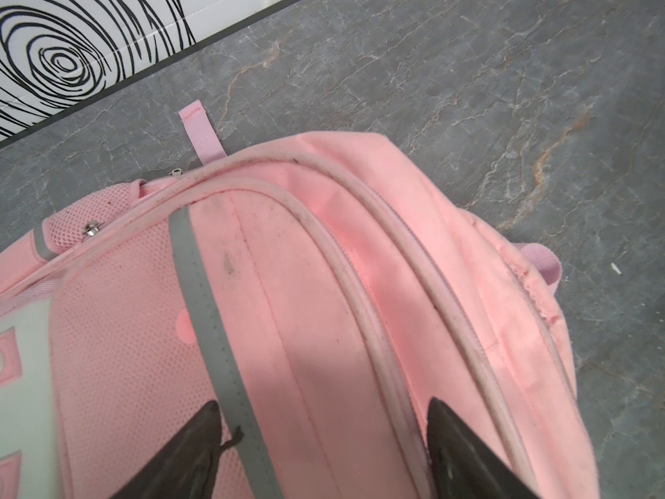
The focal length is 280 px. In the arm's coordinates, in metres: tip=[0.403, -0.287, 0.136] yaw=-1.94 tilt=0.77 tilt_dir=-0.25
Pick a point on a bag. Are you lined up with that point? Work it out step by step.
Bag: at (271, 328)
Spot straight below the gripper: (341, 375)
Offset right in the picture ≈ -0.023 m
Offset up in the picture ≈ 0.028 m
Picture right, in the arm's axes = (cos(yaw), sin(yaw)) = (cos(-1.94), sin(-1.94)) = (-0.361, -0.933)
Picture up, in the arm's axes = (-sin(yaw), cos(yaw)) = (0.933, -0.361)
Move = offset right × picture right + offset up × picture up = -0.023 × (-0.361, -0.933) + 0.028 × (0.933, -0.361) = (0.034, 0.011) m
Goal = tip + move = (0.403, -0.287) + (0.034, 0.011) = (0.437, -0.276) m
Length of the move = √(0.034² + 0.011²) = 0.036 m
Lined up (within 0.02 m)? 0.036 ≥ 0.02, so no
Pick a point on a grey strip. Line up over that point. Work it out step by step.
Grey strip: at (193, 281)
Spot straight below the gripper: (341, 375)
Offset right in the picture ≈ -0.059 m
Offset up in the picture ≈ 0.047 m
Picture right, in the arm's axes = (cos(yaw), sin(yaw)) = (cos(-1.94), sin(-1.94)) = (-0.361, -0.933)
Picture up, in the arm's axes = (-sin(yaw), cos(yaw)) = (0.933, -0.361)
Move = offset right × picture right + offset up × picture up = -0.059 × (-0.361, -0.933) + 0.047 × (0.933, -0.361) = (0.065, 0.038) m
Goal = tip + move = (0.403, -0.287) + (0.065, 0.038) = (0.468, -0.249) m
Length of the move = √(0.065² + 0.038²) = 0.075 m
Lined up to begin with (within 0.02 m)? 0.075 ≥ 0.02, so no
